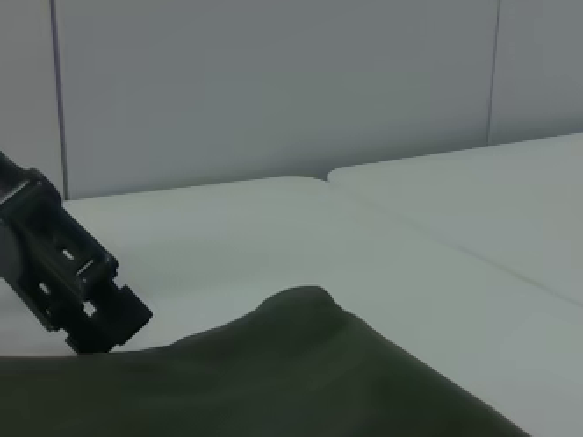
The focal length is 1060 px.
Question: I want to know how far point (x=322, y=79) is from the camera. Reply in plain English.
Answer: From where the picture was taken, point (x=322, y=79) is about 87.6 cm away.

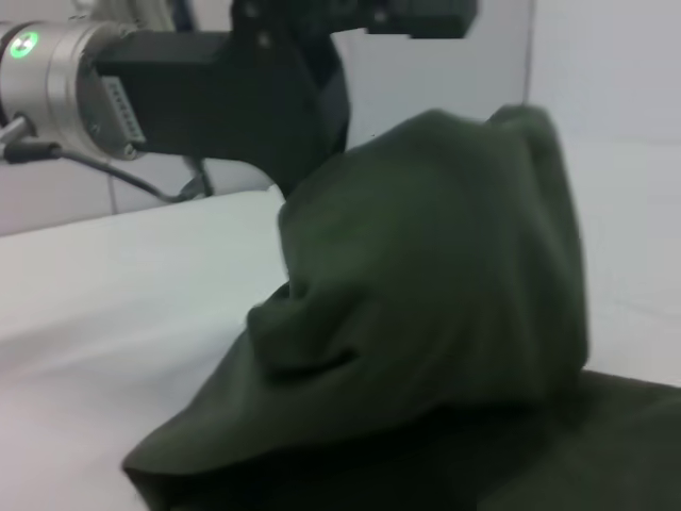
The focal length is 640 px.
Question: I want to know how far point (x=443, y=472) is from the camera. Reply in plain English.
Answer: From where the picture was taken, point (x=443, y=472) is about 31.1 cm away.

